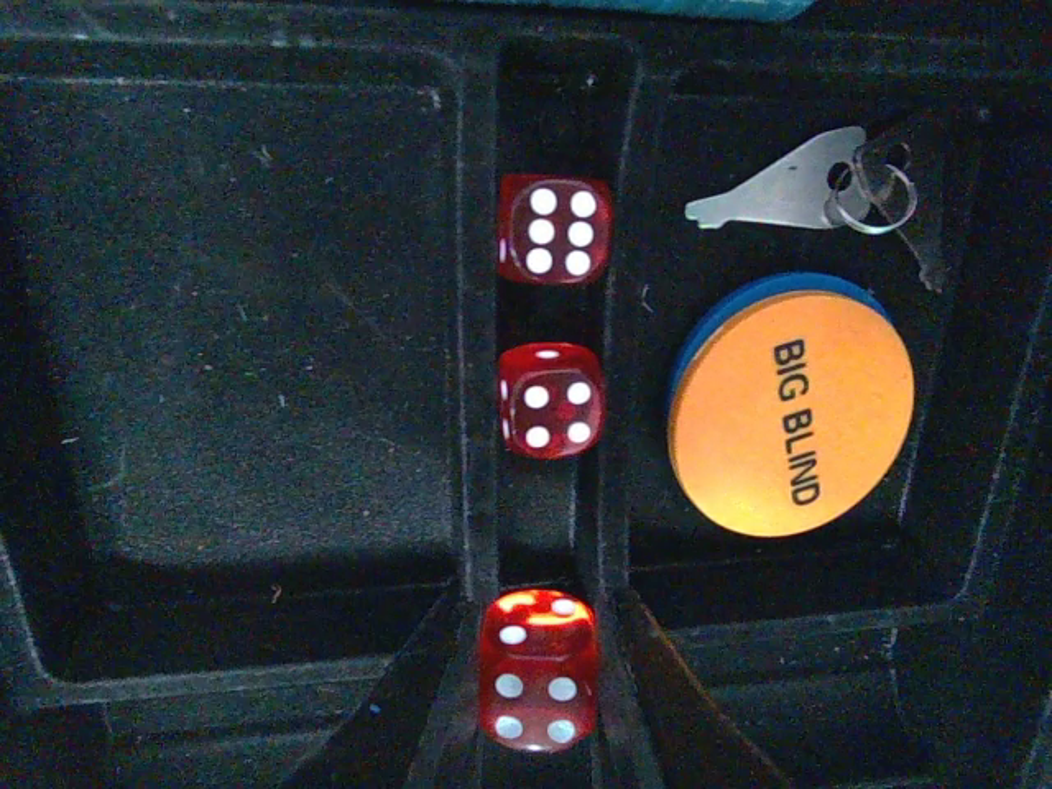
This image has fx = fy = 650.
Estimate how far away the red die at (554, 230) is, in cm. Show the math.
Actual size ≈ 1.7 cm
Edge pixels: (498, 227), (610, 233)
Size in the image = √((610 − 498)² + (233 − 227)²) = 112 px
Depth = focal length × actual size ÷ size in the image = 650 × 1.7 ÷ 112 = 9.9 cm
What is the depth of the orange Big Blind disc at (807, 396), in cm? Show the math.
Actual size ≈ 4.9 cm
Edge pixels: (697, 507), (884, 319)
Size in the image = √((884 − 697)² + (507 − 319)²) = 265 px
Depth = focal length × actual size ÷ size in the image = 650 × 4.9 ÷ 265 = 12.0 cm
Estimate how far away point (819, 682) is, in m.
0.15
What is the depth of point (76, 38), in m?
0.08
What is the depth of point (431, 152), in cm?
10.4
